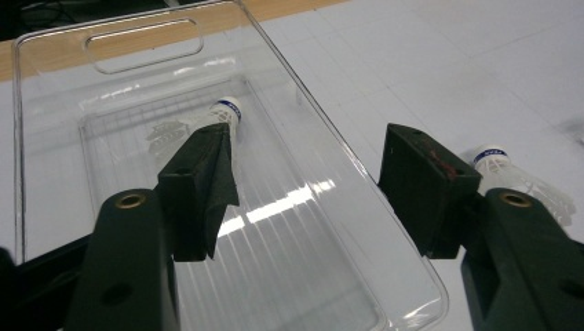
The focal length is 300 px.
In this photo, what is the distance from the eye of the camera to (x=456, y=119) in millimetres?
288

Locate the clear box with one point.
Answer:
(345, 171)

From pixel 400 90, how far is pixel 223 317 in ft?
0.847

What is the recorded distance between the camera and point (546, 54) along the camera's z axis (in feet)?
1.168

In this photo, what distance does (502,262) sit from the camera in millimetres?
62

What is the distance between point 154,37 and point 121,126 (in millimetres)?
124

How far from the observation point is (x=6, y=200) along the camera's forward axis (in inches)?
8.39

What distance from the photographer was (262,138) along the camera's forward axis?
0.847ft

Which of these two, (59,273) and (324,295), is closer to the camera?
(59,273)

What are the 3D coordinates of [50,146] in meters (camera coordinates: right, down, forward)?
(-0.196, -0.015, 0.240)

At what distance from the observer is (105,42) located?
0.314m

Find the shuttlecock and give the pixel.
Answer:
[200,124]

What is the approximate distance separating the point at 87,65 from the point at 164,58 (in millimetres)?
73

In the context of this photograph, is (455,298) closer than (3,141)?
Yes

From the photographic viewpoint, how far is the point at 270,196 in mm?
229

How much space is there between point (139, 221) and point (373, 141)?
22.8 cm

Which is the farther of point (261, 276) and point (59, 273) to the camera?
point (261, 276)

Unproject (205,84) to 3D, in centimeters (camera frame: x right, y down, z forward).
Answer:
(-8.4, -7.8, 28.9)

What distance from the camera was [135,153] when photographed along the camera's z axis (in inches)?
9.51
